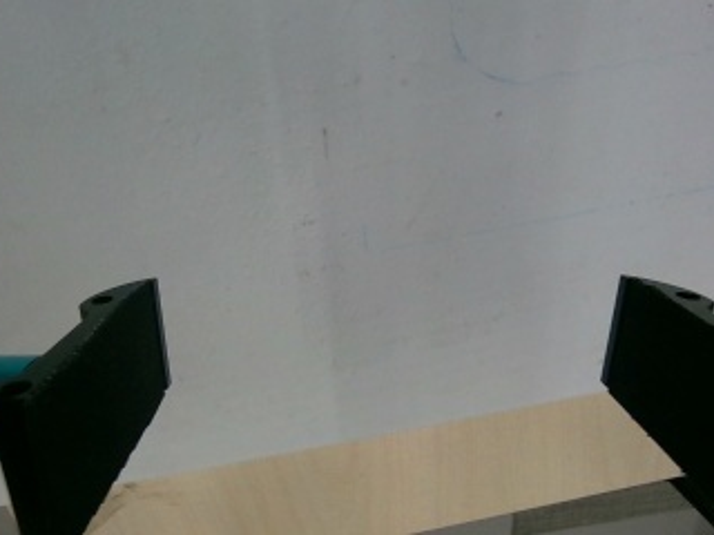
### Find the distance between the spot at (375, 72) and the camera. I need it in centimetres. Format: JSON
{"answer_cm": 22.2}

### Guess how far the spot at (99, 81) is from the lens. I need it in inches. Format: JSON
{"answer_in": 8.0}

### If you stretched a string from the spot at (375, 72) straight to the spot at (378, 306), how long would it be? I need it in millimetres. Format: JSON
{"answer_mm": 119}

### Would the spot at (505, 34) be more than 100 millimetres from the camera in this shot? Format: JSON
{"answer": true}

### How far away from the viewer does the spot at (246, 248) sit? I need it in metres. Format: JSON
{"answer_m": 0.241}

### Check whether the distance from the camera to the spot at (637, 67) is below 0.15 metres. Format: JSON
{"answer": false}

